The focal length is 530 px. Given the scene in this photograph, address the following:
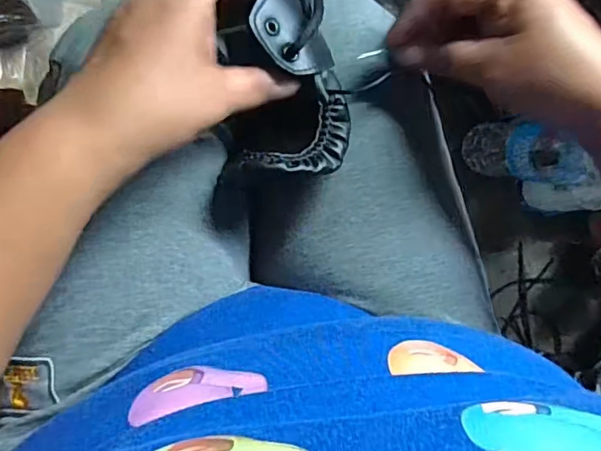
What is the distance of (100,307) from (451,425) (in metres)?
0.201

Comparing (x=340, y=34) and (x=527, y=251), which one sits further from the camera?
(x=527, y=251)

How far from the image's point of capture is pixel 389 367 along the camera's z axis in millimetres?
219

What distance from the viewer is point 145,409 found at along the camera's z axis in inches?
8.21

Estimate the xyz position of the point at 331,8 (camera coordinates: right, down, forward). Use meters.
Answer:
(0.020, -0.141, 0.336)

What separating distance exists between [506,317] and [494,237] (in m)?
0.122

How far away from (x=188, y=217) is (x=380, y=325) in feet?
0.431

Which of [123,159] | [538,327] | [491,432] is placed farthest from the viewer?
[538,327]

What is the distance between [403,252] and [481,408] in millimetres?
159

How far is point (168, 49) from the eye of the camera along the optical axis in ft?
0.783

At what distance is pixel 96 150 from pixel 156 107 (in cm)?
3.4

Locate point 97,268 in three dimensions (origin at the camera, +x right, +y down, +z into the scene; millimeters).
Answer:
(-114, 24, 295)

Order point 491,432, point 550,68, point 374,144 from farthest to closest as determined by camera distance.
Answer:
point 374,144 → point 550,68 → point 491,432

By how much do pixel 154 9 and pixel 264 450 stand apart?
194 mm

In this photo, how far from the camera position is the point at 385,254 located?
1.082 feet

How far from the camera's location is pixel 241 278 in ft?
1.166

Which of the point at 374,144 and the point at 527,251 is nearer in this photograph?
the point at 374,144

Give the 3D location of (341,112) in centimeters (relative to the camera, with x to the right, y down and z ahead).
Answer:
(2.4, -6.7, 31.0)

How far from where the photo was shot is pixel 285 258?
349mm

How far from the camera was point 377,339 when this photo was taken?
23.7 centimetres

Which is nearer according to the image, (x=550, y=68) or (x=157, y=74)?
(x=157, y=74)

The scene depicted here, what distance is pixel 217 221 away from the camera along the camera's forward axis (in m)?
0.362

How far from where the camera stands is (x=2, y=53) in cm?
50.2
